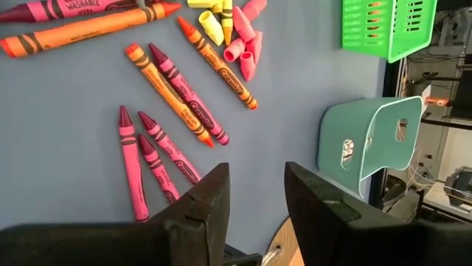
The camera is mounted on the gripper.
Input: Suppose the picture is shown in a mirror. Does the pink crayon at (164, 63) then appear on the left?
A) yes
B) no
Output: B
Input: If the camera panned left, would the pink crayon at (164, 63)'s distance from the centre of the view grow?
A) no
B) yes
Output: A
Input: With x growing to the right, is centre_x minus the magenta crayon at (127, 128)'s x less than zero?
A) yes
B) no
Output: B
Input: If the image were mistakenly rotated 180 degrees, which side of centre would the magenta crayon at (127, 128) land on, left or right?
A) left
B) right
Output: B
